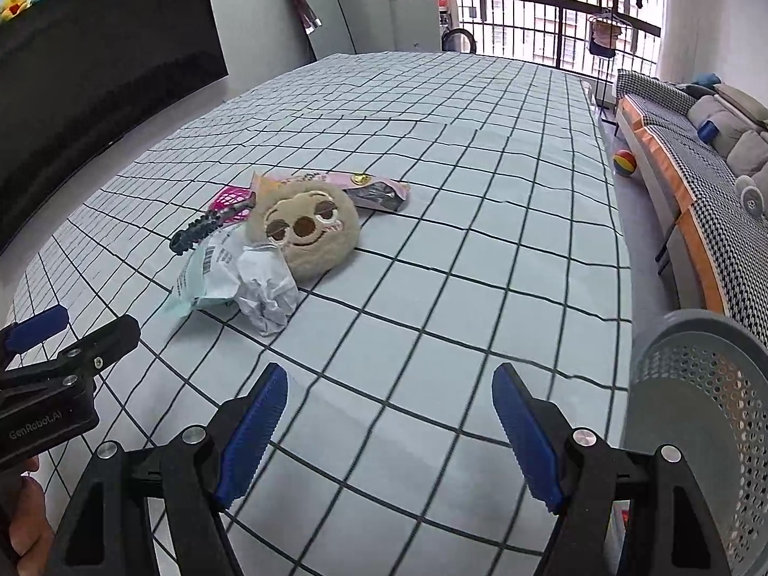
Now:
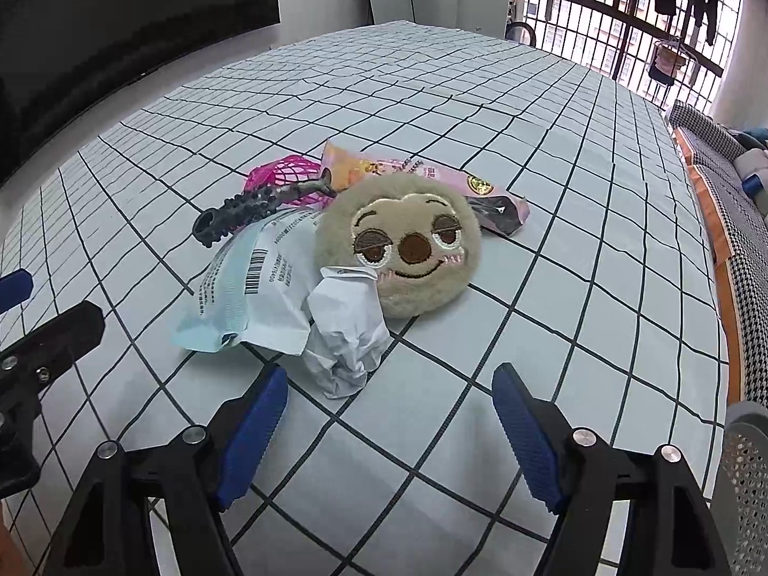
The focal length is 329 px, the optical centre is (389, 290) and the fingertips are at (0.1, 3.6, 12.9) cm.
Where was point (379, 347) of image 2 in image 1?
[288, 292]
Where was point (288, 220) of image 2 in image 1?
[229, 228]
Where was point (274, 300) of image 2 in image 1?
[219, 271]
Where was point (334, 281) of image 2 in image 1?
[251, 252]
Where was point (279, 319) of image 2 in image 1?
[222, 282]
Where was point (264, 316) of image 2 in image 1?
[214, 283]
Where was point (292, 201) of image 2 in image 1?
[232, 217]
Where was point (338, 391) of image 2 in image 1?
[268, 329]
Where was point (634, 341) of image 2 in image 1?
[511, 264]
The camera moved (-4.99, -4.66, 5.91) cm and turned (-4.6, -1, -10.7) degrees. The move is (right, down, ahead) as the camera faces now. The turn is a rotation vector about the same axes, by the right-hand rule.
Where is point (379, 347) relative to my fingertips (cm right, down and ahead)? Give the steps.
Match in image 1: (288, 292)
Lens distortion: small
With the camera's turn undone = (288, 292) rotated by (4.6, 1, 10.7) degrees = (298, 247)
Disparity in y = 247 - 347 = -100 px
Pixels from centre = 247 - 290 = -43 px
Depth = (focal length × move down - pixels from centre × move ahead) / disparity = (329 × (-4.66) - (-43) × 5.91) / (-100) = (-1533.14 - (-254.13)) / (-100) = -1279.01 / (-100) = 12.8 cm
Right of the camera = (x - centre x) × depth / focal length = (379 - 389) × 12.8 / 329 = -0.4 cm
Down from the camera = (y - centre y) × depth / focal length = (347 - 290) × 12.8 / 329 = 2.2 cm
From the fingertips = (right, down, depth) - fingertips = (-0.4, 2.2, 12.8) - (0.1, 3.6, 12.9) = (-0.5, -1.4, -0.1) cm
Between the fingers? maybe
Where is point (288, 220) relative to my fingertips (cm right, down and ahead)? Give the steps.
Match in image 1: (229, 228)
Lens distortion: too large to triangulate
Depth ≈ 14.4 cm
Right of the camera ≈ -4.7 cm
Down from the camera ≈ -3.2 cm
From the fingertips = (right, down, depth) - fingertips = (-4.7, -3.2, 14.4) - (0.1, 3.6, 12.9) = (-4.8, -6.8, 1.5) cm
Between the fingers? no
